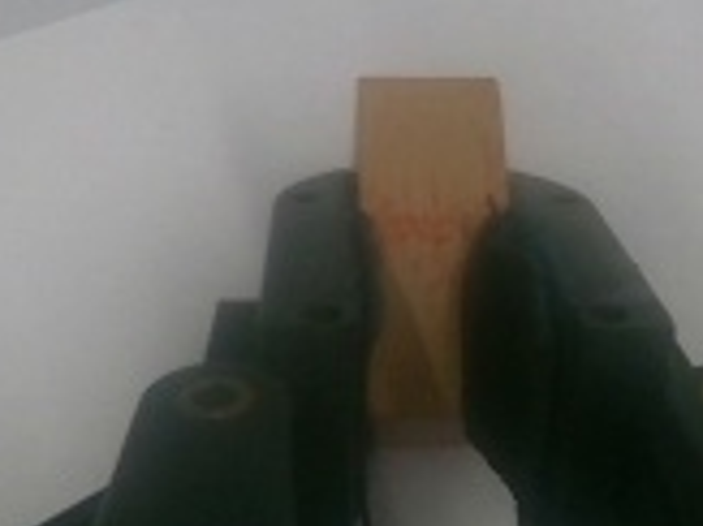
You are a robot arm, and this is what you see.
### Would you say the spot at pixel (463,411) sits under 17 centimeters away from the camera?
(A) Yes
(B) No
(A) Yes

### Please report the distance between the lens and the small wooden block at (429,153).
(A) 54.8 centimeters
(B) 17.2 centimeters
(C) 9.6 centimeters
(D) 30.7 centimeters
(C) 9.6 centimeters

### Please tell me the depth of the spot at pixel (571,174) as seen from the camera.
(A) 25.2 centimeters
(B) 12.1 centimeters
(B) 12.1 centimeters

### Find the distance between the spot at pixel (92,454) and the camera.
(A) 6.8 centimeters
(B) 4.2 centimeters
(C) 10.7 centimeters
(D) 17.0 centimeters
(C) 10.7 centimeters

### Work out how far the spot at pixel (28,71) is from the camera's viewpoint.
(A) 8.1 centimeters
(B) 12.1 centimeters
(B) 12.1 centimeters

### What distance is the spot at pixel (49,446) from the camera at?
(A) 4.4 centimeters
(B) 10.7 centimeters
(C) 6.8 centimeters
(B) 10.7 centimeters

